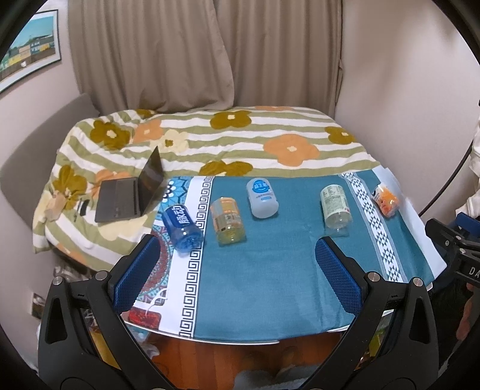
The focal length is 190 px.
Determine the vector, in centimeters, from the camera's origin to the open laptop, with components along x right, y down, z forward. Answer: [-48.5, 5.0, 74.0]
